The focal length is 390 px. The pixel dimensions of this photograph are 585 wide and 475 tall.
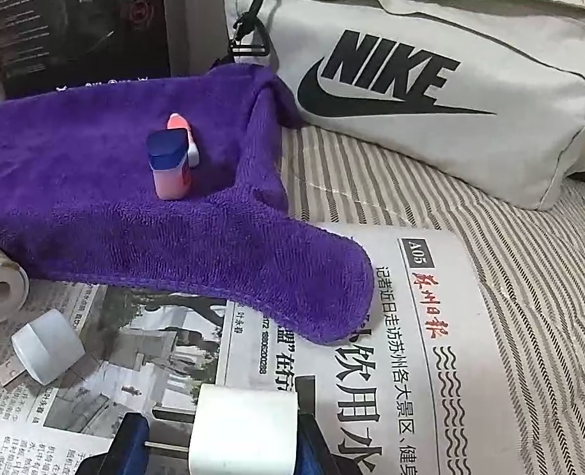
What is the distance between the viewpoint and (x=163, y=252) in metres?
0.152

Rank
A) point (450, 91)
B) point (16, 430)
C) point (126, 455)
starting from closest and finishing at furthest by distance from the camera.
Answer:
point (126, 455)
point (16, 430)
point (450, 91)

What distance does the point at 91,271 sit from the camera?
159 mm

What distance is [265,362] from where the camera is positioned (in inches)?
5.48

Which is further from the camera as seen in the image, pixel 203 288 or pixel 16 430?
pixel 203 288

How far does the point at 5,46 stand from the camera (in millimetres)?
324

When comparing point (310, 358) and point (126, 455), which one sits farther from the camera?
point (310, 358)

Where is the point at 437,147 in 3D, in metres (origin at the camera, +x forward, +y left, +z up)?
(0.271, -0.107, 0.069)

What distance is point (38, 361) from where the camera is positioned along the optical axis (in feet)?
0.347

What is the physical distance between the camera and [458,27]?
228 millimetres

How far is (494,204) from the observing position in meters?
0.264

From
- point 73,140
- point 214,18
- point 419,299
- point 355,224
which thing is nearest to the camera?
point 419,299

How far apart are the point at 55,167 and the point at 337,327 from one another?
23.1 cm

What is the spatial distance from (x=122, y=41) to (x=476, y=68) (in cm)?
32.8

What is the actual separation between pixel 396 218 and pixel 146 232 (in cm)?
14.3

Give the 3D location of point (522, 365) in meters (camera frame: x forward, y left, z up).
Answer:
(0.149, -0.106, -0.050)

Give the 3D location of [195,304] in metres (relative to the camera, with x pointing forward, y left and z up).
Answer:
(0.158, 0.040, -0.028)

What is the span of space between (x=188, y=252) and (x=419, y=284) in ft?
0.334

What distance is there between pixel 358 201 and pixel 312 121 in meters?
0.110

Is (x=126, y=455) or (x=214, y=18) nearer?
(x=126, y=455)

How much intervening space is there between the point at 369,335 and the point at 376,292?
0.024m

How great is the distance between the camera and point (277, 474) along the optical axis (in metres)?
0.088

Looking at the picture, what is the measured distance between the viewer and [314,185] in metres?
0.250
